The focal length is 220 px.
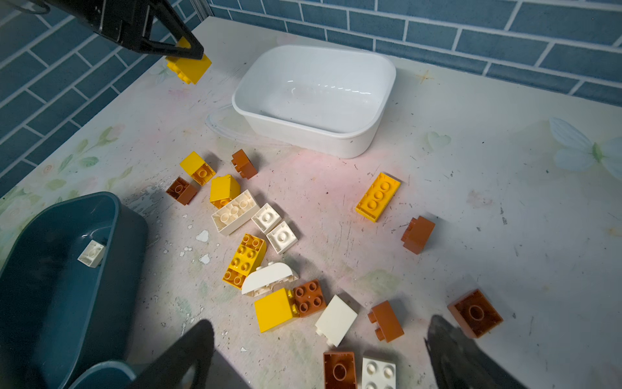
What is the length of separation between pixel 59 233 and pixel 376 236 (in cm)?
48.7

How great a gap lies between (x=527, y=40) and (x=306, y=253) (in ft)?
1.47

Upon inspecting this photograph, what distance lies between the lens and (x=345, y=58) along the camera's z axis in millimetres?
366

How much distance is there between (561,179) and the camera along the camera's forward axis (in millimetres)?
283

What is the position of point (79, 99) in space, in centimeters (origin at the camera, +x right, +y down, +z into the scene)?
(-58.6, -24.2, 54.4)

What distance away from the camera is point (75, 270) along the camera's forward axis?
1.141 feet

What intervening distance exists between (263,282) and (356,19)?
50.2cm

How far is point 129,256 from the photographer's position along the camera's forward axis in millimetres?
306

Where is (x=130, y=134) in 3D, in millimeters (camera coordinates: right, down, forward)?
(-407, -141, 479)

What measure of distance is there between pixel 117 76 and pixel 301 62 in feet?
1.76

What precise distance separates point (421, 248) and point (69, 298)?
50.4cm

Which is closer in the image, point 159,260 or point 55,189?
point 159,260

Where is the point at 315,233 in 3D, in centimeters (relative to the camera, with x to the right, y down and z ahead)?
(-0.1, 4.0, 30.9)

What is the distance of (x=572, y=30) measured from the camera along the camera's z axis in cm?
30.0

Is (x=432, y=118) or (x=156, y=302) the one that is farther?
(x=432, y=118)

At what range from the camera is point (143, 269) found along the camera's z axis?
332mm

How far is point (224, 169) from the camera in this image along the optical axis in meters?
0.39

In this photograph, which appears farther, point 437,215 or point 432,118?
point 432,118

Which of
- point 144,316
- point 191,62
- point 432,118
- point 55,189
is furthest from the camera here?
point 55,189

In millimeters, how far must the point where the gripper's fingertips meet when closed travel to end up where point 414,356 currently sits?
201

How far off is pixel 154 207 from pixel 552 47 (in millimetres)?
670

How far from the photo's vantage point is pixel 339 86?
1.336 feet

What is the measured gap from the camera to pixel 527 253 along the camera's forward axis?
0.834ft

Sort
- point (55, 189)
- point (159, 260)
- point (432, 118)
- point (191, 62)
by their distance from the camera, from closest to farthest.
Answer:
point (191, 62) → point (159, 260) → point (432, 118) → point (55, 189)

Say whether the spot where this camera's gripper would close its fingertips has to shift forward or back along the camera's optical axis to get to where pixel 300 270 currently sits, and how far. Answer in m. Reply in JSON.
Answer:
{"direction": "forward", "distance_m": 0.197}

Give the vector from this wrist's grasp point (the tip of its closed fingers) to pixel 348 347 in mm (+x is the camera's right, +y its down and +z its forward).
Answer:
(37, 100, 152)

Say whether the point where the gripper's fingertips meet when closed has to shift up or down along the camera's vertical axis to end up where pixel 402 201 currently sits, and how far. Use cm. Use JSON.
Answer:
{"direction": "up", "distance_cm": 5.3}
